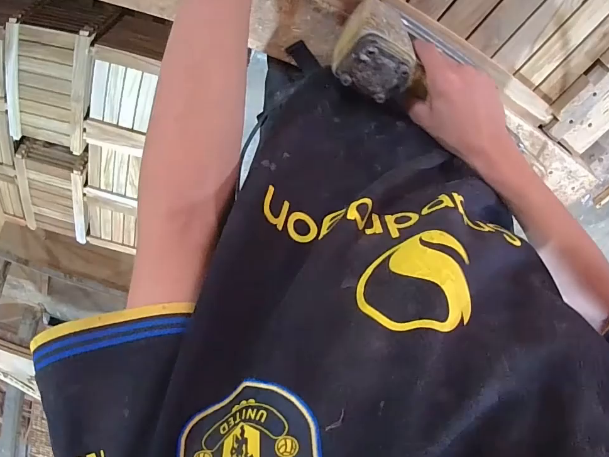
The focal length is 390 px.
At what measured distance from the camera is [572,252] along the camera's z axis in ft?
1.047

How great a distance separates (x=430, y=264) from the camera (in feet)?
0.645

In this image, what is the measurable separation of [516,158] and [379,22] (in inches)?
7.10

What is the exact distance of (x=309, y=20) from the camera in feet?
1.347

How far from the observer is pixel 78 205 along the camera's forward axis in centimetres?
125.9

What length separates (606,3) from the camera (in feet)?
1.146

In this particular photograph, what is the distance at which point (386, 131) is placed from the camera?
35.4cm

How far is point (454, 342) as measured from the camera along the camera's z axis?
0.536ft

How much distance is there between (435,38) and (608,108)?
37.1 centimetres

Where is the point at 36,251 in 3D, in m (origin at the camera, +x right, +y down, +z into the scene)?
(-1.698, 0.129, 1.982)

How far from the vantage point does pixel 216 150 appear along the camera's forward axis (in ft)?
0.799

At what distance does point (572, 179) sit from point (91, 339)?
0.780 m

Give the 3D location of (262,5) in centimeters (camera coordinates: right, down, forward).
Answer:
(-5.9, -25.8, 39.6)

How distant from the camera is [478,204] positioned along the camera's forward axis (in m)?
0.338

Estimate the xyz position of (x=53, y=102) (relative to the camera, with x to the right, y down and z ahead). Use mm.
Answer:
(-748, -358, 906)
